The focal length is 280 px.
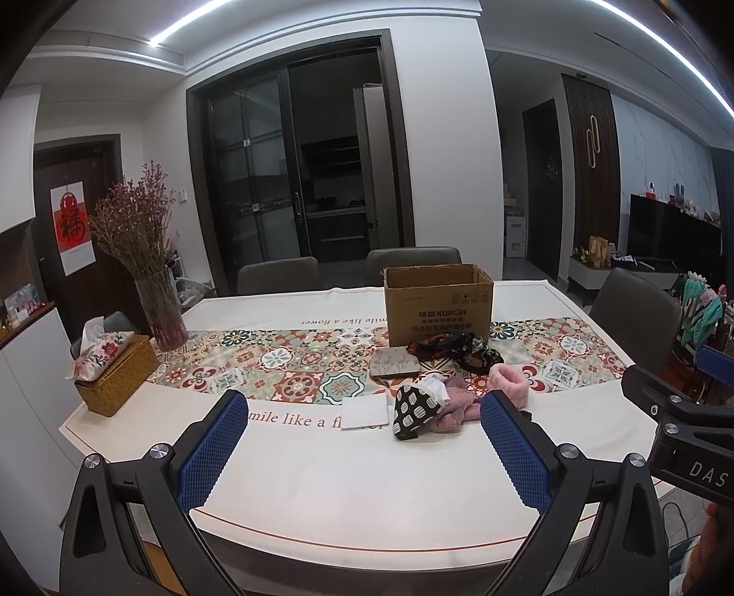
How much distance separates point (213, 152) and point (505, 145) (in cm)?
376.7

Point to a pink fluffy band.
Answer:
(508, 385)

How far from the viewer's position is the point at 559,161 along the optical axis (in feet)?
7.048

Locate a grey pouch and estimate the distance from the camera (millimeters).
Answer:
(395, 362), 565 millimeters

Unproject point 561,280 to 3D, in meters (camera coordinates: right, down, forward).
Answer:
(2.172, -0.342, 2.542)

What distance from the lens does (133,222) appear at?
558 millimetres

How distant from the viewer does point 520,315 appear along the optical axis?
2.297ft

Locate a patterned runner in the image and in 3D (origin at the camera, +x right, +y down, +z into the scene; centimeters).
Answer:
(285, 362), at (-18.2, 11.8, 63.0)

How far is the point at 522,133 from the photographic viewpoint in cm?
285.6

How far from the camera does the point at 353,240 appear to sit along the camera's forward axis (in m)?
3.668

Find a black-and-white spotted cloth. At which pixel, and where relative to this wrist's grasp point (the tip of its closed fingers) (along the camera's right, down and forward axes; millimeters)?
[412,411], offset (72, 112, 265)

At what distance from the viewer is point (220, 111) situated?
1518mm

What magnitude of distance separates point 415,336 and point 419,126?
1.414 m

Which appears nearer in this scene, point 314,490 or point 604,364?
point 314,490

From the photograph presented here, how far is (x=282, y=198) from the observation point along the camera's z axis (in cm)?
180.1

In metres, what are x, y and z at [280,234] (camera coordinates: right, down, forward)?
(-0.597, -0.558, 1.924)

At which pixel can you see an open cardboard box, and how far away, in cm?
[438, 300], 56.1 cm

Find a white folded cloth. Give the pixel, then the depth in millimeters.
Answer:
(365, 411), 466 millimeters

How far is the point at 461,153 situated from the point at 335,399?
1.579m

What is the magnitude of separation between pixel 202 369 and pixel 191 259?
5.737 feet

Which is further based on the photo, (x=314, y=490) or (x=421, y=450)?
(x=421, y=450)

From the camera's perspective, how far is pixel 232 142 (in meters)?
1.633

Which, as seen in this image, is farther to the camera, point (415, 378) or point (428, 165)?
point (428, 165)
